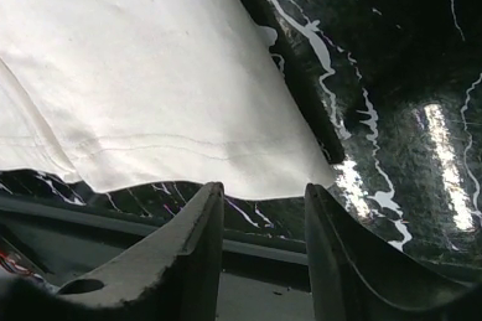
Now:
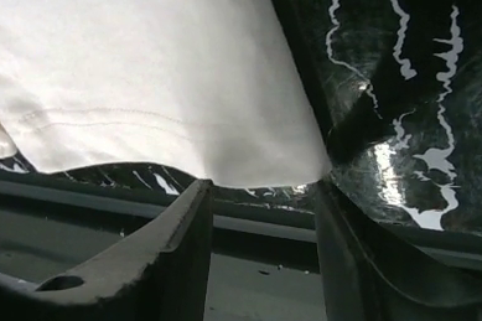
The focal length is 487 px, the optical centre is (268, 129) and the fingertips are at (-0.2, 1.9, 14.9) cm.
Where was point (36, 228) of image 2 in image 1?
[94, 251]
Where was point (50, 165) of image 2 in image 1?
[103, 186]
